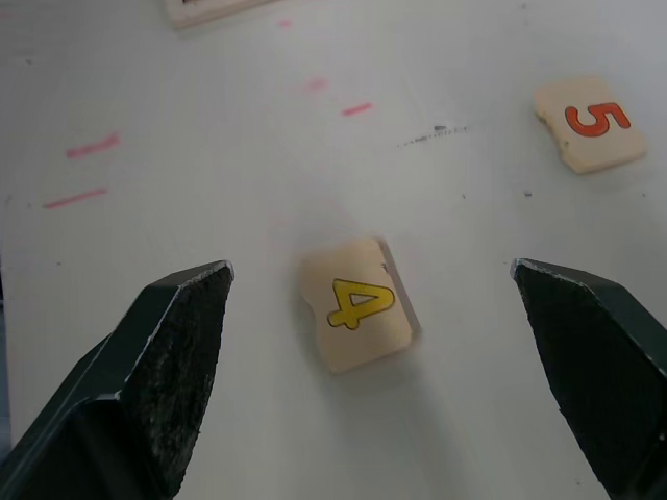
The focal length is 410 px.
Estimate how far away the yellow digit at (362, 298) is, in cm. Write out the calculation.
True size: about 1.4 cm
Edges: (358, 327), (365, 283)
Size in the image = sqrt((365 - 358)^2 + (327 - 283)^2) = 45 px
Distance from the camera = focal length * true size / size in the image = 410 * 1.4 / 45 = 12.8 cm
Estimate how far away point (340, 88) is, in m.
0.157
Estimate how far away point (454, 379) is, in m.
0.116
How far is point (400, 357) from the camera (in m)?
0.119
